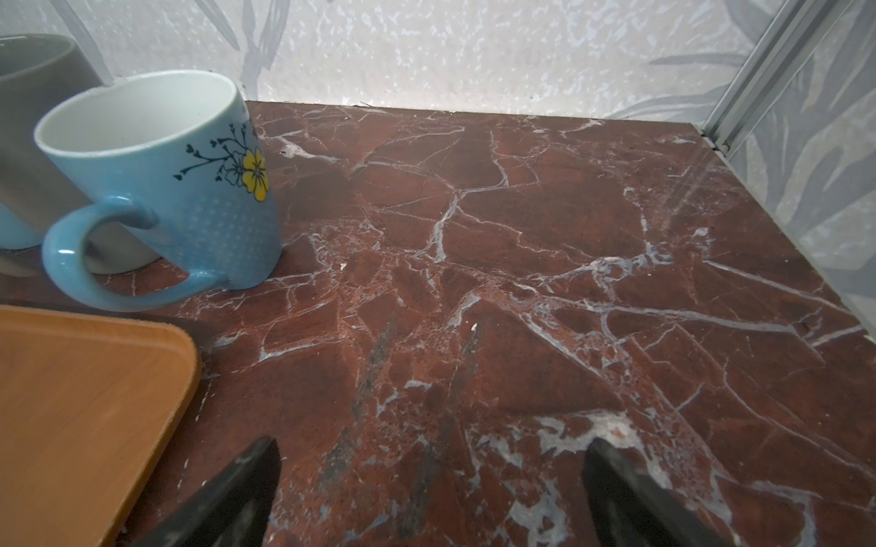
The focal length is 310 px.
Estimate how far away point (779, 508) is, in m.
0.139
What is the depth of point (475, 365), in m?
0.179
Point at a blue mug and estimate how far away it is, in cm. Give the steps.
Location: (120, 131)
Endpoints: (126, 79), (174, 302)
Apparent size = √((174 - 126)² + (302 - 79)²) = 228 px
Actual size ≈ 11.5 cm
Depth = focal length · actual size / apparent size = 310 · 11.5 / 228 = 15.6 cm
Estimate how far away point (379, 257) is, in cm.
22.9
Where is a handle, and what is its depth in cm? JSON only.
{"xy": [65, 242], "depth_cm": 11.6}
